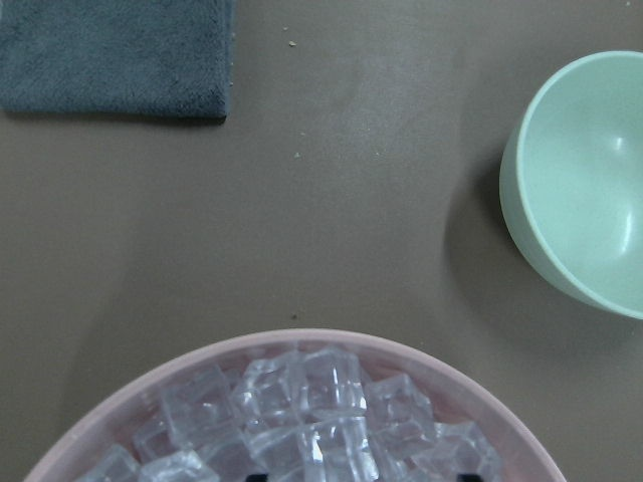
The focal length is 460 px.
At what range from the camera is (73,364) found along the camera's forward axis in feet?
0.760

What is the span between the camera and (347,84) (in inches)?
10.80

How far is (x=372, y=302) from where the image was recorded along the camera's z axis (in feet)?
0.837

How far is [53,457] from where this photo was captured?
0.138m

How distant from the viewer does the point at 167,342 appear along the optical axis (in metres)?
0.239

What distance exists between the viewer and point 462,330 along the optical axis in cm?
25.9

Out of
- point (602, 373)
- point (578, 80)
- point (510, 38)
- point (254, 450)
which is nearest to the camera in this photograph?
point (254, 450)

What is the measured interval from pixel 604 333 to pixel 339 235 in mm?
165

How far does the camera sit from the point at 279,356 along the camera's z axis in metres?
0.169

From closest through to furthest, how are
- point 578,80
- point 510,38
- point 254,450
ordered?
point 254,450 → point 578,80 → point 510,38

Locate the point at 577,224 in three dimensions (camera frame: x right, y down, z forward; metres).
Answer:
(0.150, -0.009, 0.274)

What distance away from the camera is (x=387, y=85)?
0.277m

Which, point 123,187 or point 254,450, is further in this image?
point 123,187

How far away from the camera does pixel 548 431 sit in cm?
25.6

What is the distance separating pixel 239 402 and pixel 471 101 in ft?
0.719

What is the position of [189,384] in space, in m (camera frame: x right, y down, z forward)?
(-0.048, 0.052, 0.166)

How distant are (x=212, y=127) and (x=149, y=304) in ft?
0.337

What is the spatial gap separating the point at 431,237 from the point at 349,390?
4.78 inches

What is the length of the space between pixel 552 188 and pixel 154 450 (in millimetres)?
247

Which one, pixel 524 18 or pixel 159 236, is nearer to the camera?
pixel 159 236

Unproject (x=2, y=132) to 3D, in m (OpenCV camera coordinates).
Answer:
(-0.170, -0.057, 0.245)

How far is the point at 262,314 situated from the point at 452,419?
4.32 inches
